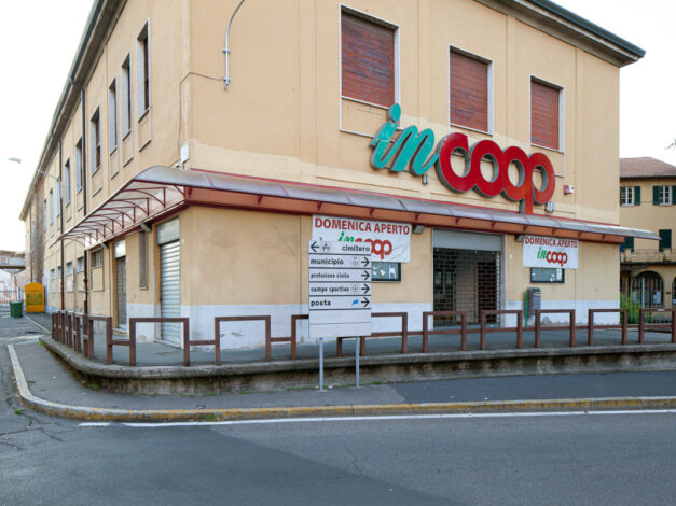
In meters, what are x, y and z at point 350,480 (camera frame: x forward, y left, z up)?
(4.49, -0.11, -1.99)

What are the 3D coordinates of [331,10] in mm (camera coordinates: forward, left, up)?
(11571, 145, 5468)

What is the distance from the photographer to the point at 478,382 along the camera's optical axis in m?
8.85

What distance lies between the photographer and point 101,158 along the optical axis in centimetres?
1683

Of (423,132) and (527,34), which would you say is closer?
(423,132)

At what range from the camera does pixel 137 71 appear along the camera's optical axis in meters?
12.9

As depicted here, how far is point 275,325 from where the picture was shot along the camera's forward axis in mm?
10544

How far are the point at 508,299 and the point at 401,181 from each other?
4863 mm

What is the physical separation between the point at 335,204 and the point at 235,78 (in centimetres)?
323

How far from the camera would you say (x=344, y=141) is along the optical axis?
11719 mm

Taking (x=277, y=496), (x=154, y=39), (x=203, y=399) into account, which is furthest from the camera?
(x=154, y=39)

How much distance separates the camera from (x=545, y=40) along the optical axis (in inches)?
624

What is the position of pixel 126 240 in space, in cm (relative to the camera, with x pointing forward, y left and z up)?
(1383, 569, 33)

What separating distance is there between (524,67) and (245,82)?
9168 mm

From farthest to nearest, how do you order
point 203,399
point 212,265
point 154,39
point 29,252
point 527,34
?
point 29,252, point 527,34, point 154,39, point 212,265, point 203,399

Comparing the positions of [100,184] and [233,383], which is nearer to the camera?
[233,383]

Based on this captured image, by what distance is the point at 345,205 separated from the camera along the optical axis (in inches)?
439

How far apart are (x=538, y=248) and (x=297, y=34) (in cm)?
924

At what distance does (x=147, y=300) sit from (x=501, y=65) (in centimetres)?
1166

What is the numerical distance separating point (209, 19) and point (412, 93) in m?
5.25

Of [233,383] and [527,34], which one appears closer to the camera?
[233,383]

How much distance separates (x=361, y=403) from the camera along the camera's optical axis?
7294 millimetres

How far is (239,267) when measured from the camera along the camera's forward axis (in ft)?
33.5
